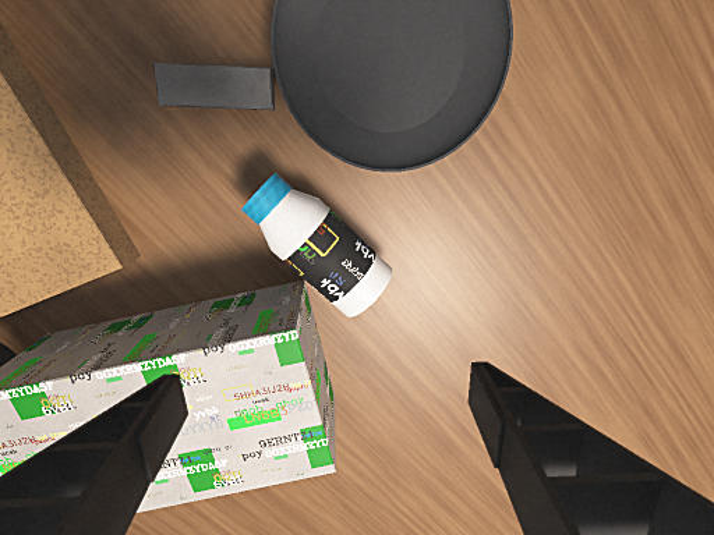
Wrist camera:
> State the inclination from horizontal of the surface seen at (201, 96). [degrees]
0 deg
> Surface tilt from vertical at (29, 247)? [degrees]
90 deg
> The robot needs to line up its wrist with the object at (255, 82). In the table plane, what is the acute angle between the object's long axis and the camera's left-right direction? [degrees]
2 deg
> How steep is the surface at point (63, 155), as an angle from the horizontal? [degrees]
90 deg
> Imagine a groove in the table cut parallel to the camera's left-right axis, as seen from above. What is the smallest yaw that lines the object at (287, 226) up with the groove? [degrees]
45 deg
